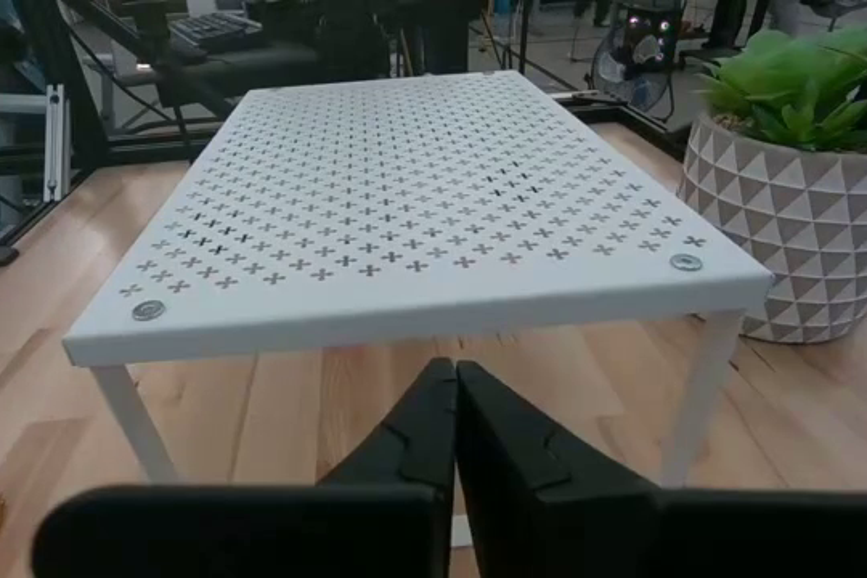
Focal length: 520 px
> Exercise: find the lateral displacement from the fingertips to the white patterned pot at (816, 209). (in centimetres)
21.6 cm right
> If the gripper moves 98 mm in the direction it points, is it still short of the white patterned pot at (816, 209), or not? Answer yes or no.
yes
